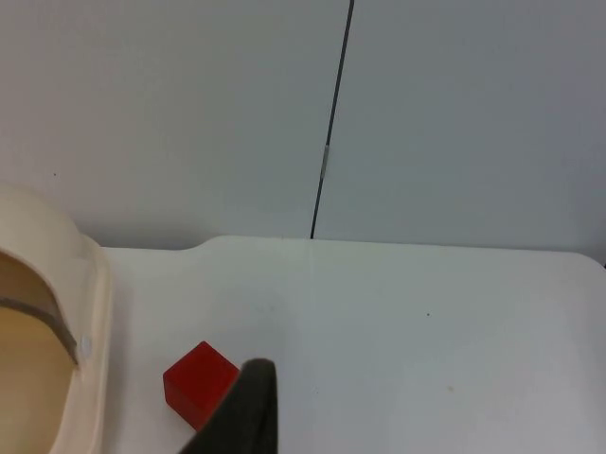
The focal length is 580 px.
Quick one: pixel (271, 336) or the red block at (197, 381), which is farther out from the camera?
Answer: pixel (271, 336)
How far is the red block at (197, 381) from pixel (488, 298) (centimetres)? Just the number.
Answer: 35.7
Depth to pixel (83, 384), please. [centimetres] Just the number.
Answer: 39.3
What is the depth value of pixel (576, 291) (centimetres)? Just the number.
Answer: 70.0
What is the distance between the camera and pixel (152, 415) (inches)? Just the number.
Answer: 20.7
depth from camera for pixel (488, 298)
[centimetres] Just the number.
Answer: 67.5
